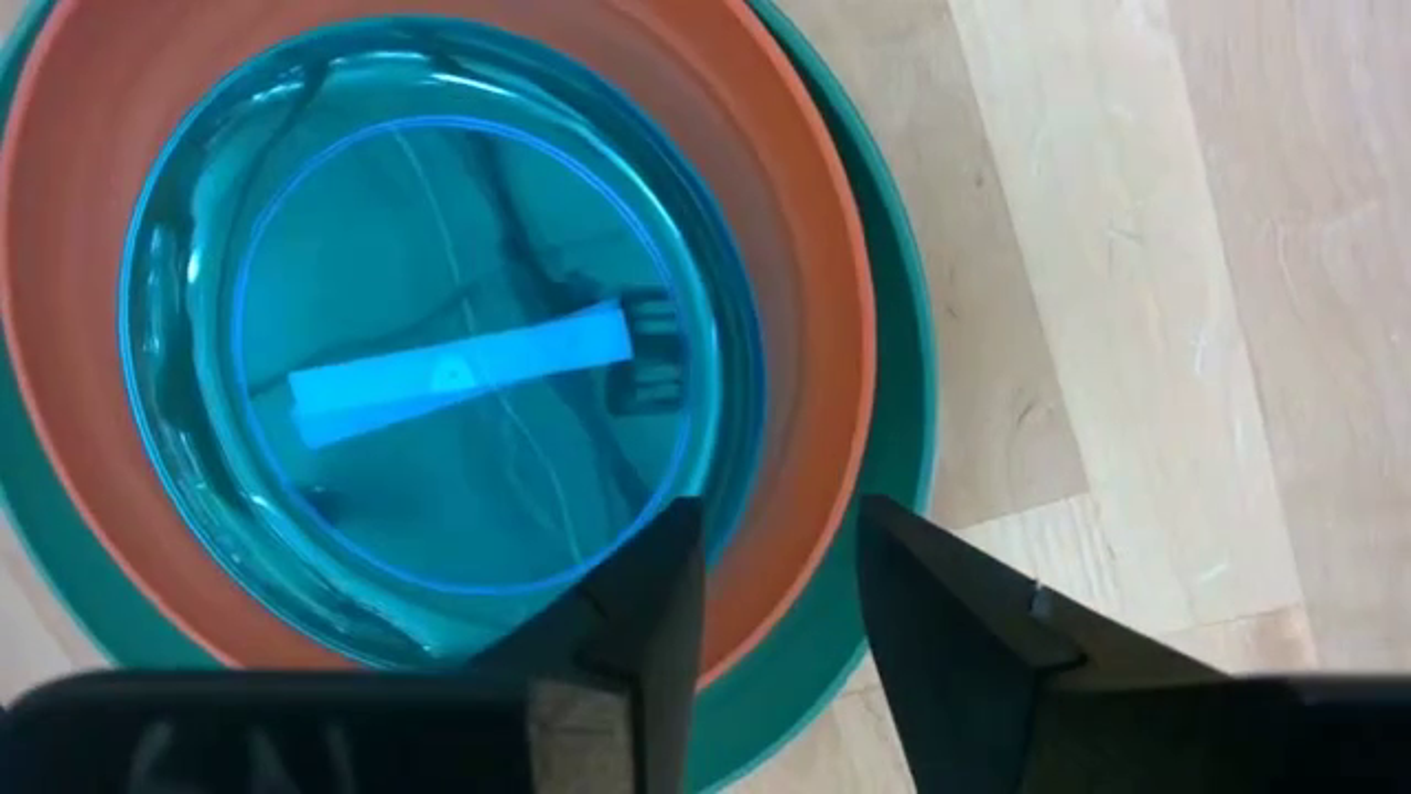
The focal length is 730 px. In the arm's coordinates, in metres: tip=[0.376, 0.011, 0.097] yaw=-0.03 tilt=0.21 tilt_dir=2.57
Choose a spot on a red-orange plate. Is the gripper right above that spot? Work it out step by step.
Red-orange plate: at (805, 312)
Where the gripper would land: (796, 428)
Error right in the picture ≈ 0.001 m
Error up in the picture ≈ 0.025 m
Picture right, in the arm's axes = (cos(yaw), sin(yaw)) = (cos(-0.03), sin(-0.03)) = (1.000, -0.030)
Picture up, in the arm's axes = (-sin(yaw), cos(yaw)) = (0.030, 1.000)
Move = error right · picture right + error up · picture up = 0.001 · (1.000, -0.030) + 0.025 · (0.030, 1.000) = (0.002, 0.025) m
Target = tip + move = (0.376, 0.011) + (0.002, 0.025) = (0.378, 0.036) m
Length of the move = √(0.002² + 0.025²) = 0.025 m
Lined up (within 0.02 m)? 0.025 ≥ 0.02, so no
